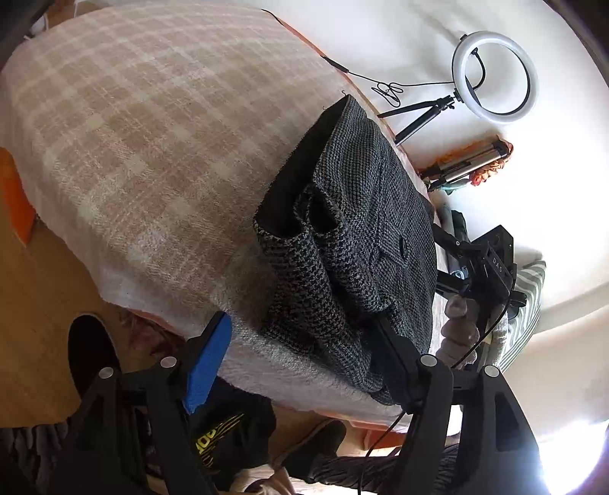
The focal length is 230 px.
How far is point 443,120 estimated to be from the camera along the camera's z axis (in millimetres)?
455

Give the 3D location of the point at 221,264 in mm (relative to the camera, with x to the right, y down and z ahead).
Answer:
(-42, 6, 119)

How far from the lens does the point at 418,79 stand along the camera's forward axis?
402mm

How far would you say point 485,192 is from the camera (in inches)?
21.00

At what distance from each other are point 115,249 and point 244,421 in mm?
441

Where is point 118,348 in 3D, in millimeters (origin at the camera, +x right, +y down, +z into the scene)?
(-322, 168, 294)

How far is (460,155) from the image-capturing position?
1.603 ft

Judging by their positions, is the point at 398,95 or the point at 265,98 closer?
the point at 265,98

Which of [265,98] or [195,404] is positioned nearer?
[195,404]

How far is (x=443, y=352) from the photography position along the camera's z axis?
0.657 feet

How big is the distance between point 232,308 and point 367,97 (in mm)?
606

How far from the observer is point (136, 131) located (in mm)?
98

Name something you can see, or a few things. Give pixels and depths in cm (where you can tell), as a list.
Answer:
- ring light (495, 78)
- bed (152, 133): 10.5 cm
- pants (362, 236)

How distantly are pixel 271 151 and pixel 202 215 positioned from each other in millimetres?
84

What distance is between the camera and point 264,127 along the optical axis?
0.17 metres

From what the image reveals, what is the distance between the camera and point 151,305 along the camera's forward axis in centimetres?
9.8

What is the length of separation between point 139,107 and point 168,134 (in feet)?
0.11

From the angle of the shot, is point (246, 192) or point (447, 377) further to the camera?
point (246, 192)
